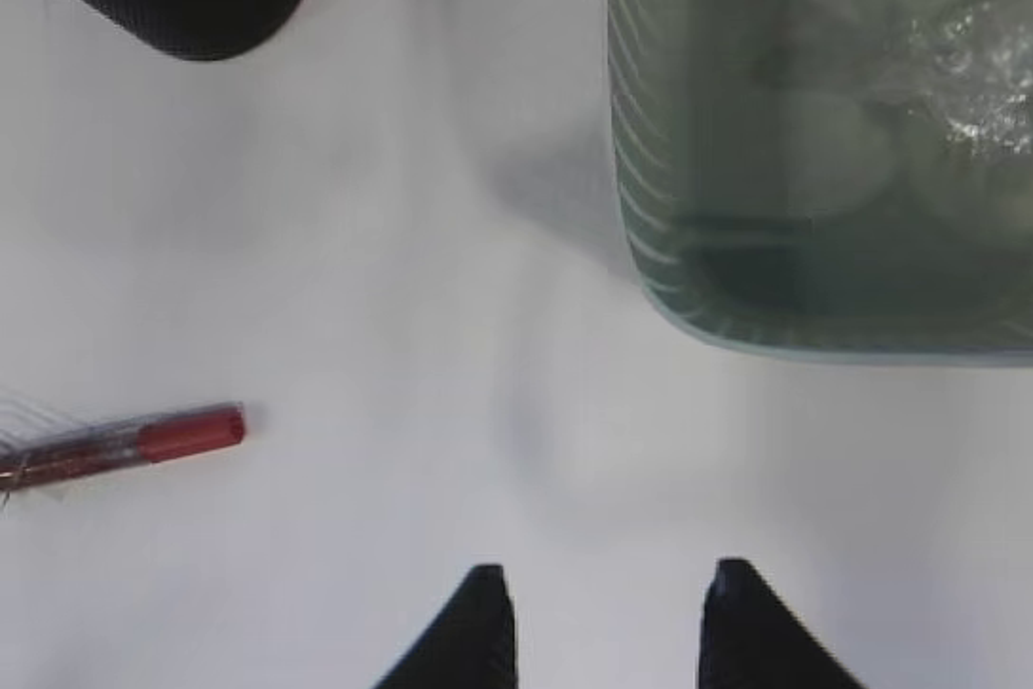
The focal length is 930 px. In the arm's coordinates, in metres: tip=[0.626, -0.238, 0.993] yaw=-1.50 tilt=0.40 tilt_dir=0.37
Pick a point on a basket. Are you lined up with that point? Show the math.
Basket: pixel (910, 162)
Where the gripper would land: (662, 444)
Error right in the image ~ 0.081 m
Error up in the image ~ 0.094 m
Image right, in the arm's axes = (cos(yaw), sin(yaw)) = (cos(-1.50), sin(-1.50)) = (0.071, -0.997)
Image up, in the arm's axes = (-sin(yaw), cos(yaw)) = (0.997, 0.071)
Move = error right * image right + error up * image up = 0.081 * (0.071, -0.997) + 0.094 * (0.997, 0.071) = (0.099, -0.074) m
Goal = tip + move = (0.626, -0.238) + (0.099, -0.074) = (0.725, -0.312) m
Distance to move = sqrt(0.099**2 + (-0.074)**2) = 0.124 m
Lined up (within 0.02 m)? 0.124 >= 0.02, so no
